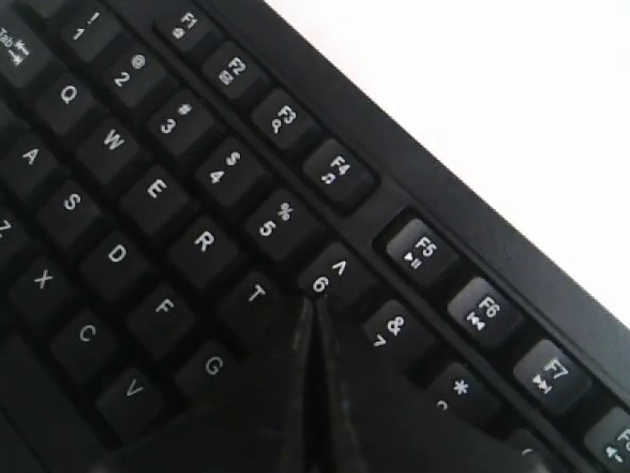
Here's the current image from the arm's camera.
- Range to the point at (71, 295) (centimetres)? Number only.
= 13.7
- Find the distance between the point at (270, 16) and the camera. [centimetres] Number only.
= 13.9
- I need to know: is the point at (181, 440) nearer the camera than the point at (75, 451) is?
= Yes.
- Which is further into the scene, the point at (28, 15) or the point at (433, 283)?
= point at (28, 15)
